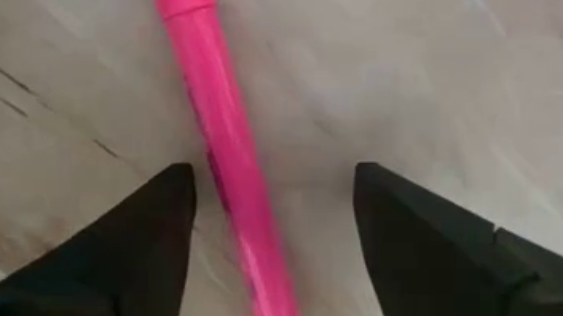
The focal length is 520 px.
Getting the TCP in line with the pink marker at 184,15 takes 0.7in to the left and 1.5in up.
